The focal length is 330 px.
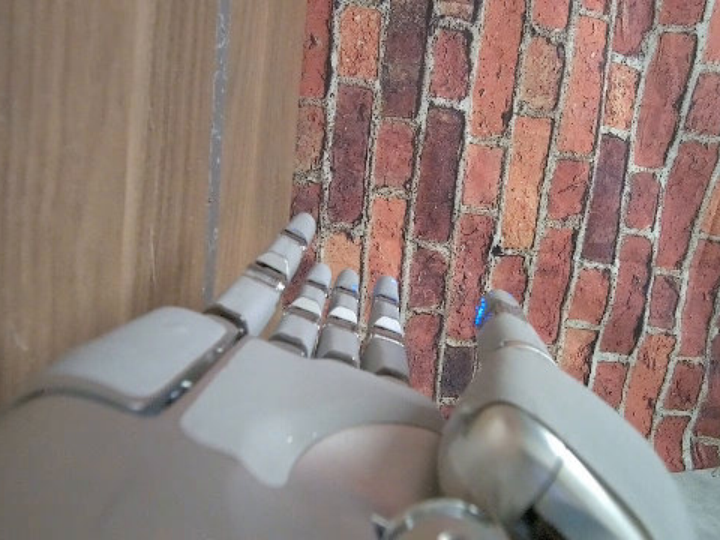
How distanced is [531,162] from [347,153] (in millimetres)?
282

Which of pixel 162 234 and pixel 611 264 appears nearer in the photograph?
pixel 162 234

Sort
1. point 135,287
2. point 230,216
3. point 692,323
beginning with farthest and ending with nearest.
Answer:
point 692,323, point 230,216, point 135,287

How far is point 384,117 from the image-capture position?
0.502m

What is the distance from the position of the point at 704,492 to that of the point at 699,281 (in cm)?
35.4

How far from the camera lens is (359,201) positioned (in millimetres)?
514

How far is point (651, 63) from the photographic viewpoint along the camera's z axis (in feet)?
1.641

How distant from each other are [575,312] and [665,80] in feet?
1.154

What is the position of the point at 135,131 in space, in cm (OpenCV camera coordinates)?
(-10.0, -5.7, 15.5)

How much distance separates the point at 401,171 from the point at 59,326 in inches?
17.77

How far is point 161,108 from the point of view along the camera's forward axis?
0.172m

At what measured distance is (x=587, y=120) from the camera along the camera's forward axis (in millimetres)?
502

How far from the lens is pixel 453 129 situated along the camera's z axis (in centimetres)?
50.3

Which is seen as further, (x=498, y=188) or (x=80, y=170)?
(x=498, y=188)

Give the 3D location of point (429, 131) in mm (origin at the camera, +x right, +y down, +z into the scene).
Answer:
(106, -192, 503)

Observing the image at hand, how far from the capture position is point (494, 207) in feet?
1.694

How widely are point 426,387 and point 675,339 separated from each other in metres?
0.432

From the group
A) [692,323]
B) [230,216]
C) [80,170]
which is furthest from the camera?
[692,323]

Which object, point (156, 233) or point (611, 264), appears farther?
point (611, 264)

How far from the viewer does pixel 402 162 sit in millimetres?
508

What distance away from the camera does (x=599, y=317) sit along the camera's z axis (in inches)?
21.19

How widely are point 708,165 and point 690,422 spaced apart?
1.336ft

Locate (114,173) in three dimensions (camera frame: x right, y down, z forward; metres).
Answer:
(-0.102, -0.037, 0.144)
